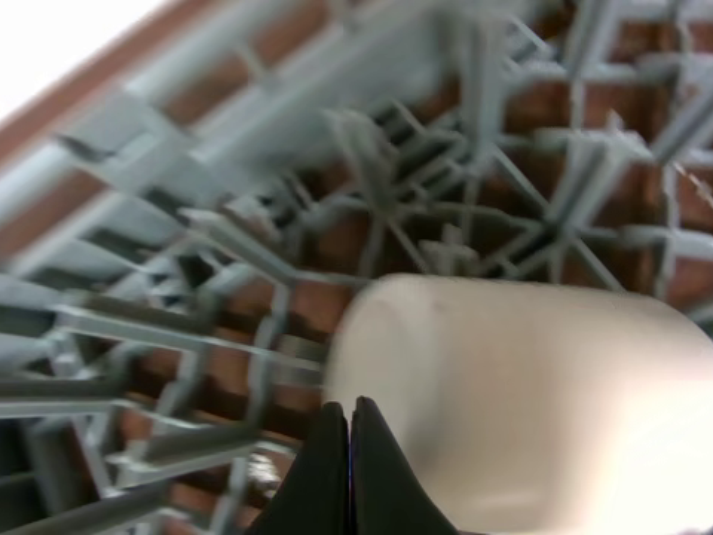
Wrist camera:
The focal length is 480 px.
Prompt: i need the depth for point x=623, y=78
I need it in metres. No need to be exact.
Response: approx. 0.21 metres

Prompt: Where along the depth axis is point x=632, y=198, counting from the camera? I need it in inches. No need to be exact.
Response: approx. 8 inches

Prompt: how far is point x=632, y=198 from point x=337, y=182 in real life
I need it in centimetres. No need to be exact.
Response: approx. 13 centimetres

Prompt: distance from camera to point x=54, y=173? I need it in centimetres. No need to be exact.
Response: approx. 17 centimetres

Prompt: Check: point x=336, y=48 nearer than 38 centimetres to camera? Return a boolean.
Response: true

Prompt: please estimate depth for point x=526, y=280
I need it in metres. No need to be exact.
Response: approx. 0.20 metres

